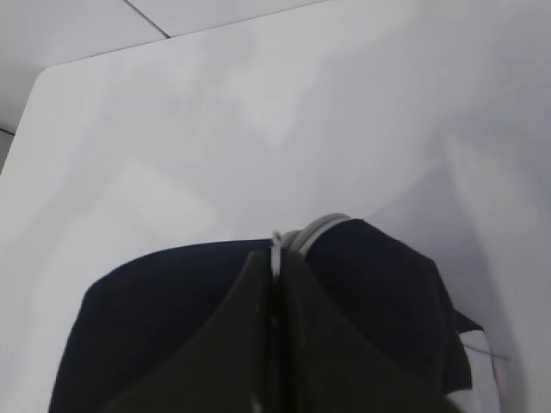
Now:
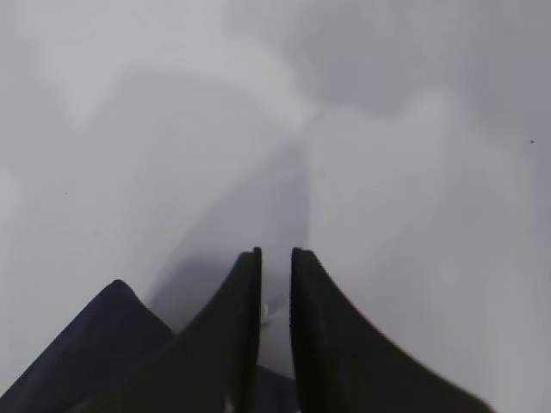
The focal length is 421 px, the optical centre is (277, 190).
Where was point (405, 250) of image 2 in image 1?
out of view
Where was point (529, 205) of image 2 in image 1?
out of view
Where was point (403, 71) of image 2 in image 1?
out of view
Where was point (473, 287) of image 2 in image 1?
out of view
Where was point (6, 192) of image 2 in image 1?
[182, 237]
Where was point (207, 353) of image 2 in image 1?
on the gripper
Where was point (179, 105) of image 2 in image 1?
[347, 179]
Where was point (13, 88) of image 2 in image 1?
[199, 155]
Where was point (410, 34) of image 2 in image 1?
out of view
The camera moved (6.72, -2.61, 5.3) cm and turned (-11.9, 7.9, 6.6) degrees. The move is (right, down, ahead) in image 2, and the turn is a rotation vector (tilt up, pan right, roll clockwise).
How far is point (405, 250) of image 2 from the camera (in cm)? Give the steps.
Match in image 1: out of view, so can't triangulate
Depth by eye ≈ 21.4 cm
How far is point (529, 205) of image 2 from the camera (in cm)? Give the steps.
Match in image 1: out of view, so can't triangulate
Depth by eye ≈ 19.3 cm
